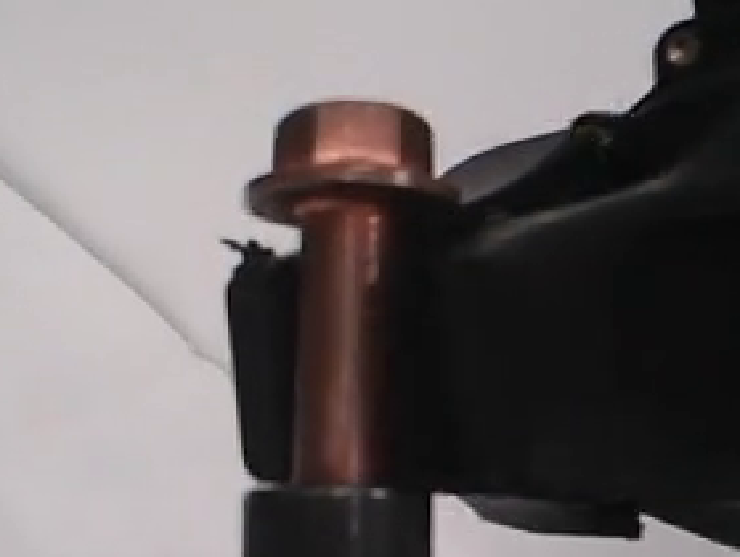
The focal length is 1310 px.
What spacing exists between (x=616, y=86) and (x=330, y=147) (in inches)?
22.50

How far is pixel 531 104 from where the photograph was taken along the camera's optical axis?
686 mm

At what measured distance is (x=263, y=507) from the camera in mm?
114

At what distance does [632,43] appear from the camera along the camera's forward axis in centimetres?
66.3

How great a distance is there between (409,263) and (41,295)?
619mm

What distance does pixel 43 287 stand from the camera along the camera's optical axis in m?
0.73

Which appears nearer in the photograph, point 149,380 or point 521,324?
point 521,324

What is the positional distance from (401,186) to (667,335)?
0.04m

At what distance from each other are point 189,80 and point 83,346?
0.16 m

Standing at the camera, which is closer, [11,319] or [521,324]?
[521,324]

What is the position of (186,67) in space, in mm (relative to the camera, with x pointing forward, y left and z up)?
(745, 104, 120)

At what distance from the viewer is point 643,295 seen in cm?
14.0

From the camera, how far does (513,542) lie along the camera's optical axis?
74.2 cm

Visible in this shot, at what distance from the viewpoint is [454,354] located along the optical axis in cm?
13.4

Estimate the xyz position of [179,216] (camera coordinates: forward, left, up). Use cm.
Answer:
(76.5, 11.2, 3.7)

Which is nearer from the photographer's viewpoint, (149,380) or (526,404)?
(526,404)

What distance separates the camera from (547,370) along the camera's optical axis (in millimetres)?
137

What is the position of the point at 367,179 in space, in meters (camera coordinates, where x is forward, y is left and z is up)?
(0.118, 0.000, 0.009)

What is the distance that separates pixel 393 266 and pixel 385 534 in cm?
2.6

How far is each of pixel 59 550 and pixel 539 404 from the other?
458 millimetres

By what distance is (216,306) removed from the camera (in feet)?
2.52
